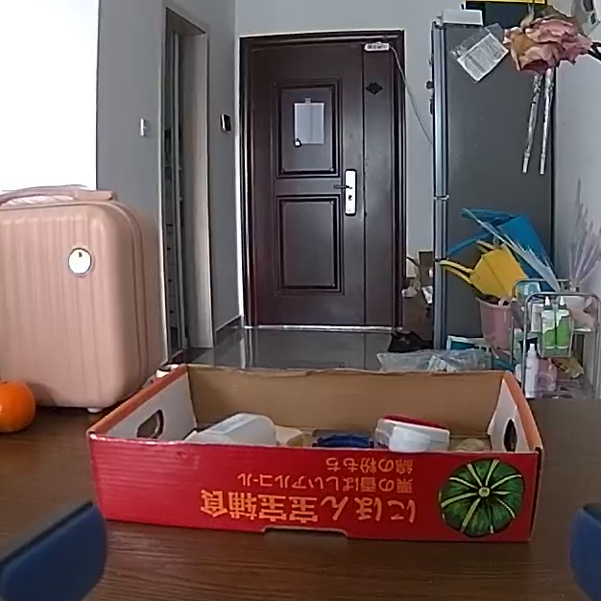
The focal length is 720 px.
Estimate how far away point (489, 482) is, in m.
0.47
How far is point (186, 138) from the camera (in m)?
4.27
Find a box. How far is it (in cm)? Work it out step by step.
Position in the image: (148, 476)
Opposite edges: (89, 449), (541, 458)
Apparent span = √((541 − 89)² + (458 − 449)²) = 452 px
True span ≈ 32.4 cm
Distance from the camera = focal length × true span / apparent span = 720 × 32.4 / 452 = 51.6 cm
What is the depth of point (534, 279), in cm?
260.5
